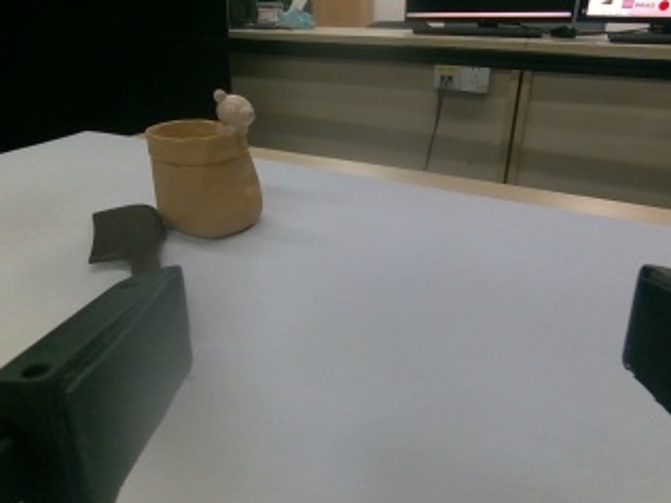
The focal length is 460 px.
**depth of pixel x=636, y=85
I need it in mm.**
1205 mm

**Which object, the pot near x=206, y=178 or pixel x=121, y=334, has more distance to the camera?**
the pot near x=206, y=178

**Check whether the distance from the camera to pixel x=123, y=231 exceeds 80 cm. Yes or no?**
no

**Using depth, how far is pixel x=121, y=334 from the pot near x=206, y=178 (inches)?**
11.4 in

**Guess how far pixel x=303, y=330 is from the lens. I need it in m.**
0.261 m

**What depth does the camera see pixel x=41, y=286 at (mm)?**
311 mm

